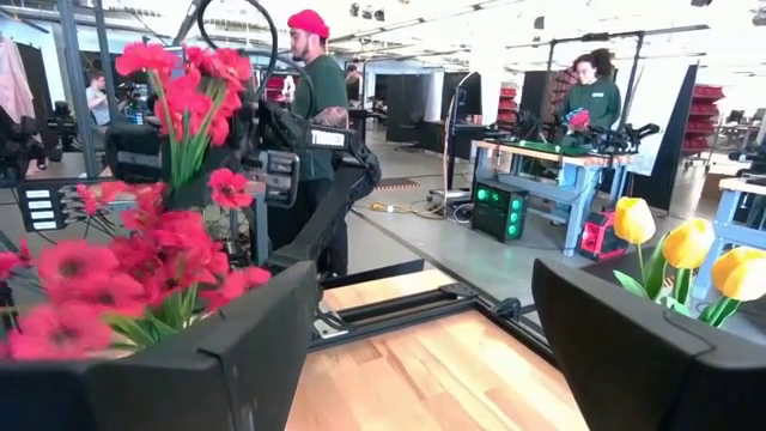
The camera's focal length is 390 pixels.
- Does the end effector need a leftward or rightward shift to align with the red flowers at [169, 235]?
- left
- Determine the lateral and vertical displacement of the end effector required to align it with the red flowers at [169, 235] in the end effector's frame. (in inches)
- 7.2 inches to the left, 2.8 inches down
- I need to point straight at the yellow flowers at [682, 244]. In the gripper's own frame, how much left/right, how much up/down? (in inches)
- 9.8 inches to the right, 3.4 inches down
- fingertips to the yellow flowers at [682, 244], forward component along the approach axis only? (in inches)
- roughly 8.0 inches
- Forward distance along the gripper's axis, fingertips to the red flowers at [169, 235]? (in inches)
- roughly 7.5 inches
